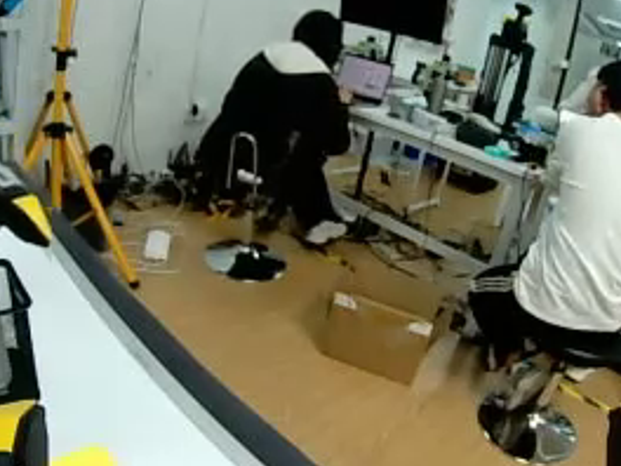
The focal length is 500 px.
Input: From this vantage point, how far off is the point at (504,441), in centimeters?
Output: It's about 144.2 centimeters away.
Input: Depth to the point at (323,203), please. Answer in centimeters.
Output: I'd estimate 255.3 centimeters.
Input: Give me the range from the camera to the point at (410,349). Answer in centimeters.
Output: Maybe 158.9 centimeters.
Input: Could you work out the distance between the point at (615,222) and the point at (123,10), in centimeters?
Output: Just about 252.5 centimeters.
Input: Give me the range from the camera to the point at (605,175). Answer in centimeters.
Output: 116.6 centimeters or so.
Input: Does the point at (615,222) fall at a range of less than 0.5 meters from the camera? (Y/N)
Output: N.
